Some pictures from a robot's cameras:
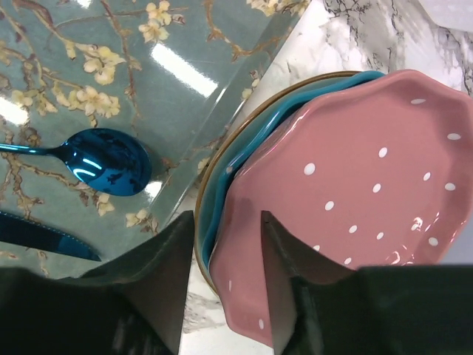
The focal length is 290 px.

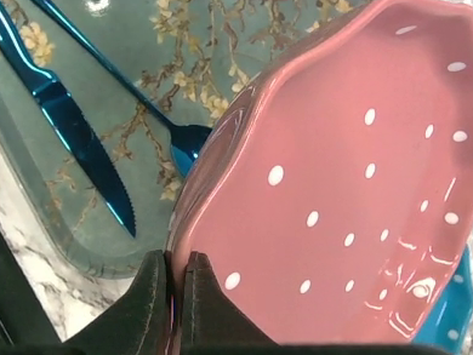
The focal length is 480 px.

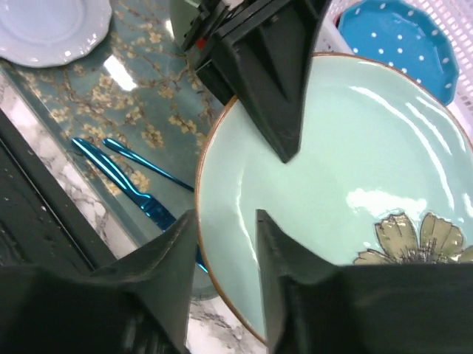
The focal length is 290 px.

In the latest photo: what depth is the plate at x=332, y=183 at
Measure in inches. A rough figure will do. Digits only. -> 8
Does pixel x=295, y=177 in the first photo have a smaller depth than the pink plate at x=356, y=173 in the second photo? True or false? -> True
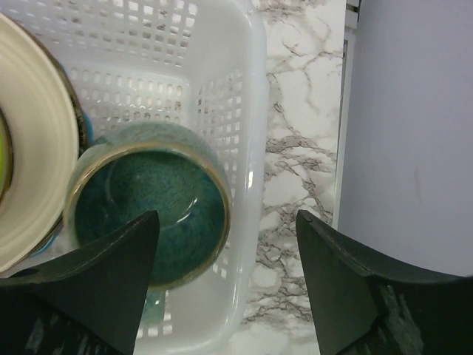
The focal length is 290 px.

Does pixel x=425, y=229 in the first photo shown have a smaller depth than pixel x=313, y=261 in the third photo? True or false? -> False
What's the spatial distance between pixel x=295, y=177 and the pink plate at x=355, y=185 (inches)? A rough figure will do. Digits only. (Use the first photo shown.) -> 2
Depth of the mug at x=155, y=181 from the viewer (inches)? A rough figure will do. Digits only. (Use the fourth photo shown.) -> 8
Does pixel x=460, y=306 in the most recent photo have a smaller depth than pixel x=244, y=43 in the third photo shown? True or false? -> True
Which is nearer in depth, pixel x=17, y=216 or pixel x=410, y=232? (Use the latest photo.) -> pixel x=17, y=216
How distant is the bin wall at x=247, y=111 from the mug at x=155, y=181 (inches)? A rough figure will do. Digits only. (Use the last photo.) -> 3
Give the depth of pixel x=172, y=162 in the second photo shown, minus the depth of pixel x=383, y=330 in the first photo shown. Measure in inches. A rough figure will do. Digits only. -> 12
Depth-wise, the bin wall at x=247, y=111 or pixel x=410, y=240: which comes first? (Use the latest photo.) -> bin wall at x=247, y=111
